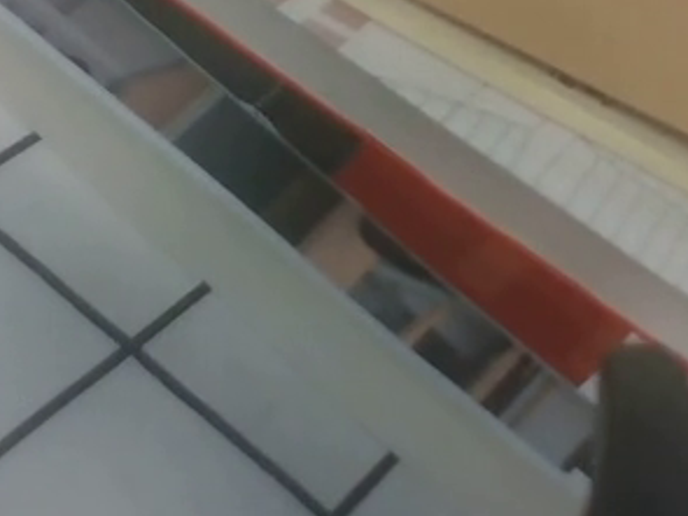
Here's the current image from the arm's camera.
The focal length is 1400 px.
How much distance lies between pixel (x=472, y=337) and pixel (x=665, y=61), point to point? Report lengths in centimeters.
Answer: around 5.7 centimeters
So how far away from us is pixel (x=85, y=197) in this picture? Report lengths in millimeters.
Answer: around 269 millimeters
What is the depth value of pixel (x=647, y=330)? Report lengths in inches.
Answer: around 8.9 inches
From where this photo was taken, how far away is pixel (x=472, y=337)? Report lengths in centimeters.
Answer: around 22.2 centimeters
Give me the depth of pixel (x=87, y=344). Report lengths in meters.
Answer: around 0.249 meters
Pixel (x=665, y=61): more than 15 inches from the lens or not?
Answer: no
